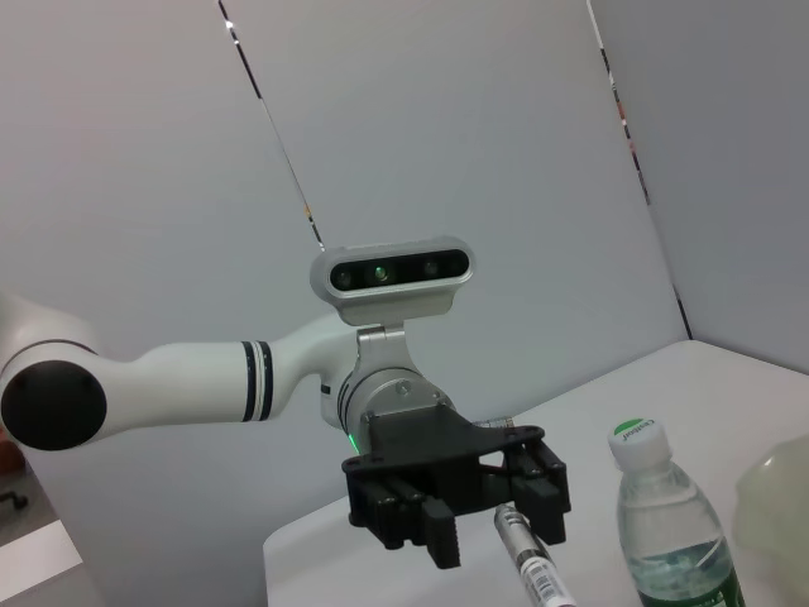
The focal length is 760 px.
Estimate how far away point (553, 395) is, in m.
0.99
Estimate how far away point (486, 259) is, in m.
0.94
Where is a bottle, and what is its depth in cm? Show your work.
Pixel: (670, 530)
Edges: (620, 532), (711, 506)
Apparent span = √((711 − 620)² + (532 − 506)²) = 95 px
Actual span ≈ 5.4 cm
Distance = focal length × actual span ÷ apparent span = 760 × 5.4 ÷ 95 = 43.2 cm
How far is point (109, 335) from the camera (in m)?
0.86
